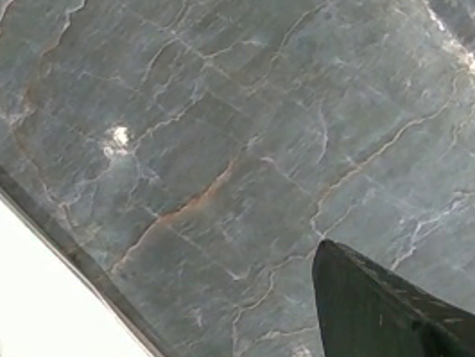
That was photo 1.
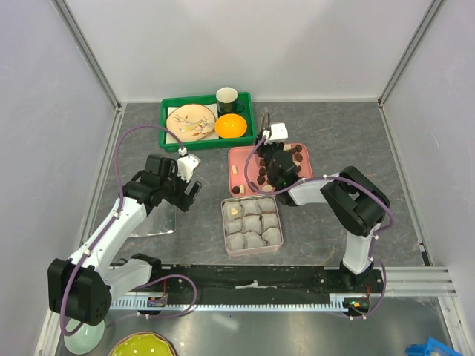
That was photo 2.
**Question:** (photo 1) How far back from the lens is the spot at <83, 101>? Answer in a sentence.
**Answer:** The spot at <83, 101> has a depth from the camera of 23.9 centimeters.

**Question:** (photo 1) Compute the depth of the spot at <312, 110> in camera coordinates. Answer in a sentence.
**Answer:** The distance from the camera to the spot at <312, 110> comes out to 24.4 centimeters.

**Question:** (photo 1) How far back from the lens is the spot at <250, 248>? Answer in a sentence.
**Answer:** The spot at <250, 248> lies at roughly 25.4 centimeters from the camera.

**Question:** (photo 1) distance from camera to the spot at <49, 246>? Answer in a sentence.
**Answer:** By my estimate, the spot at <49, 246> is 24.6 centimeters from the camera.

